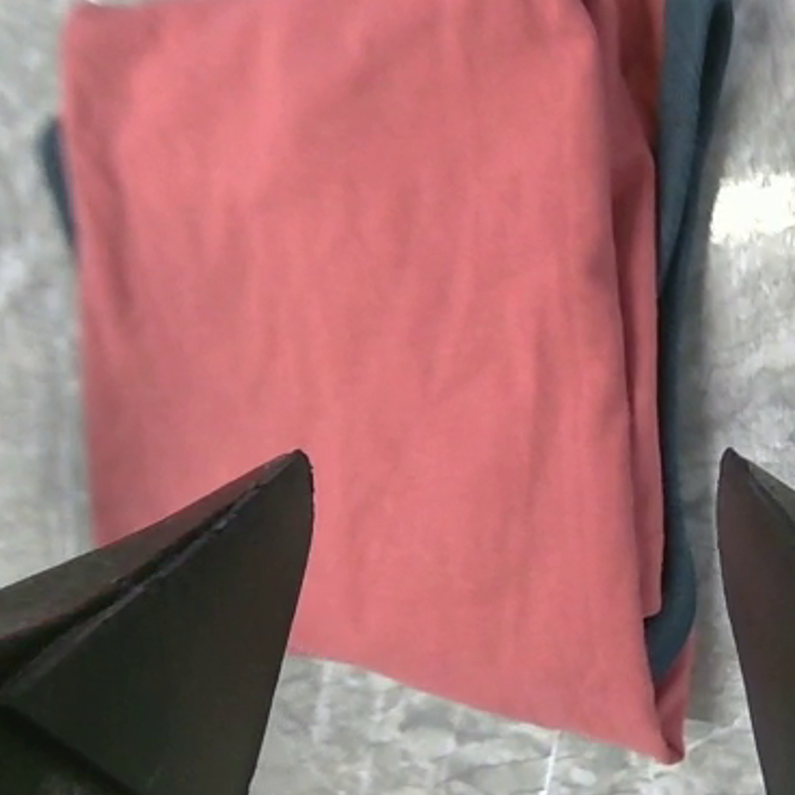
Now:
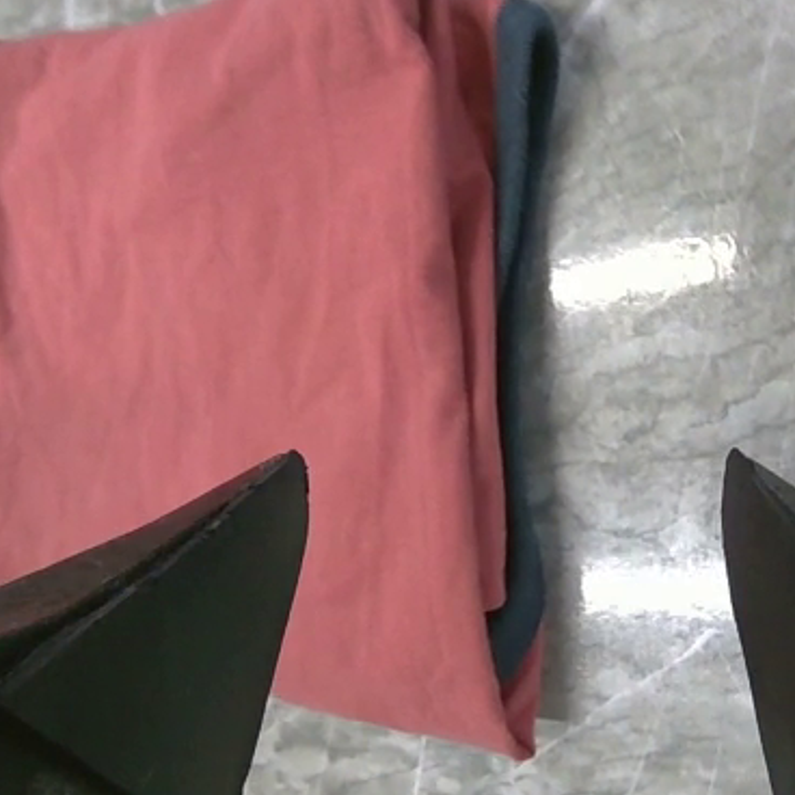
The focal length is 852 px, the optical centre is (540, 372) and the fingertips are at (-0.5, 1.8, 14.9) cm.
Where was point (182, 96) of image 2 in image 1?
[312, 68]
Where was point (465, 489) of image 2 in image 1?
[626, 492]
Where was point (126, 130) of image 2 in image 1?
[250, 103]
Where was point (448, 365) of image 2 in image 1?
[609, 363]
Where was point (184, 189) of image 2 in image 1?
[314, 166]
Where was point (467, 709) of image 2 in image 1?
[621, 714]
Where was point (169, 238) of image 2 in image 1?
[297, 218]
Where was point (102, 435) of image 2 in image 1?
[225, 415]
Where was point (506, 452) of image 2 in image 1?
[664, 453]
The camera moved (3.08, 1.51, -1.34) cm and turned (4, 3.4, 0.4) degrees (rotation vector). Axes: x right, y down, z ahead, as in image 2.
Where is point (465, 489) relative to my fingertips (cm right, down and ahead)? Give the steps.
Match in image 1: (626, 492)
Lens distortion: small
With the camera's turn undone = (626, 492) rotated by (-4, -3.4, -0.4) degrees = (577, 552)
Parallax in x = 577 - 465 = 112 px
Pixels from centre = 577 - 540 = 37 px
Depth = (focal length · move right - pixels from centre · move ahead) / parallax = (852 · 3.08 - 37 · (-1.34)) / 112 = (2624.16 - (-49.58)) / 112 = 2673.74 / 112 = 23.9 cm
Right of the camera = (x - centre x) · depth / focal length = (465 - 540) · 23.9 / 852 = -2.1 cm
Down from the camera = (y - centre y) · depth / focal length = (489 - 372) · 23.9 / 852 = 3.3 cm
Offset = (right, down, depth) - fingertips = (-2.1, 3.3, 23.9) - (-0.5, 1.8, 14.9) = (-1.6, 1.5, 9.0) cm
Between the fingers? no
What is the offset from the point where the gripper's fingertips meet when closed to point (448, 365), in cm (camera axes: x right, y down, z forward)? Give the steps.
Match in image 1: (609, 363)
Lens distortion: small
With the camera's turn undone = (609, 363) rotated by (-4, -3.4, -0.4) degrees = (558, 422)
Parallax in x = 558 - 448 = 110 px
Pixels from centre = 558 - 540 = 18 px
Depth = (focal length · move right - pixels from centre · move ahead) / parallax = (852 · 3.08 - 18 · (-1.34)) / 110 = (2624.16 - (-24.12)) / 110 = 2648.28 / 110 = 24.1 cm
Right of the camera = (x - centre x) · depth / focal length = (448 - 540) · 24.1 / 852 = -2.6 cm
Down from the camera = (y - centre y) · depth / focal length = (365 - 372) · 24.1 / 852 = -0.2 cm
Offset = (right, down, depth) - fingertips = (-2.6, -0.2, 24.1) - (-0.5, 1.8, 14.9) = (-2.1, -2.0, 9.2) cm
Between the fingers? no
